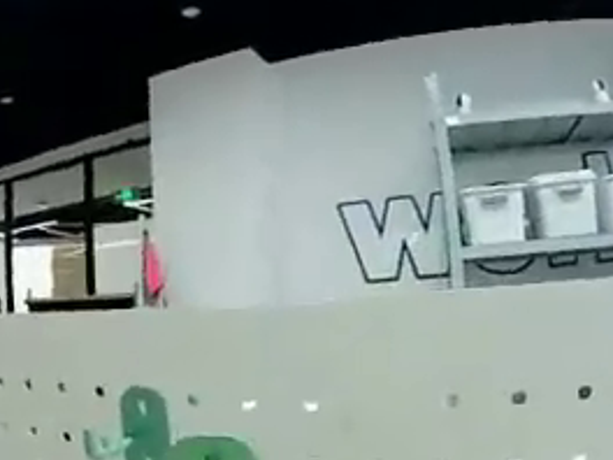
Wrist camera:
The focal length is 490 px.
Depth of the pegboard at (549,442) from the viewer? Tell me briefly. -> Close to 0.15m.
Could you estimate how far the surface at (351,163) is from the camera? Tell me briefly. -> Maybe 2.75m.
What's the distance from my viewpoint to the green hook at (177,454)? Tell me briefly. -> I'd say 0.12m.
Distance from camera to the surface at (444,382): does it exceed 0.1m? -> yes
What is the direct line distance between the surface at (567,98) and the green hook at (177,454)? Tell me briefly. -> Close to 2.93m.
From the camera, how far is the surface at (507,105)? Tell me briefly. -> Around 2.56m.
